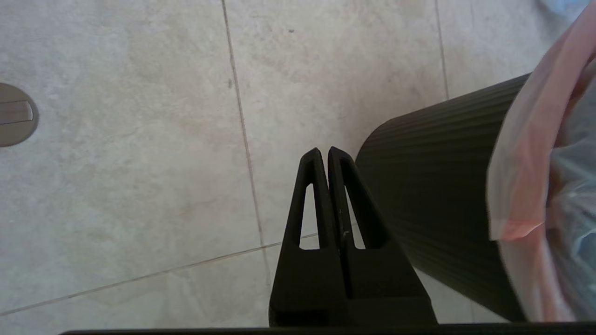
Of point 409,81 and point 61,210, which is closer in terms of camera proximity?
point 61,210

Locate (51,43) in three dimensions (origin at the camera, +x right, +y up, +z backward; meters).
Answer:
(-0.235, 0.122, -0.289)

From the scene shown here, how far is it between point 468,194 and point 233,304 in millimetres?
280

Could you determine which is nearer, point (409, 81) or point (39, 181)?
point (39, 181)

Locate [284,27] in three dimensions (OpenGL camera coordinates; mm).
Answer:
(-16, 175, -368)

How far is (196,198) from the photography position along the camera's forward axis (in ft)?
1.111

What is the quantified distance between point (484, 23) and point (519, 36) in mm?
84

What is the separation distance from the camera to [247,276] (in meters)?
0.359

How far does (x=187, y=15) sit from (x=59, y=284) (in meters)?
0.307

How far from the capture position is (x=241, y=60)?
1.155 ft

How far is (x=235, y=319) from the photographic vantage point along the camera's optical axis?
35.6 centimetres

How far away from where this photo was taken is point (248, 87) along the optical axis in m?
0.356

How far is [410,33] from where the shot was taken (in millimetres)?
425

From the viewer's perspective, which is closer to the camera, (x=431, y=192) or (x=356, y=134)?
(x=431, y=192)

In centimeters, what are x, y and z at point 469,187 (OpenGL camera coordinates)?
(12.0, -1.1, -21.1)

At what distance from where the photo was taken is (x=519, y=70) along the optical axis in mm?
507

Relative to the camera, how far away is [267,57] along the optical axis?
36.2 centimetres

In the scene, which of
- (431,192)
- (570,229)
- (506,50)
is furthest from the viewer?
(506,50)

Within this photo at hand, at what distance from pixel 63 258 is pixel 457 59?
0.561 m

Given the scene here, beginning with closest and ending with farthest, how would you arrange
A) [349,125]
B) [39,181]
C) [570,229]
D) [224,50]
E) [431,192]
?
[570,229]
[431,192]
[39,181]
[224,50]
[349,125]

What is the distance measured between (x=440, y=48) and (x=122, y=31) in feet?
1.361

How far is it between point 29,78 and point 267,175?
9.78 inches

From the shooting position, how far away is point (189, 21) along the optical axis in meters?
0.331
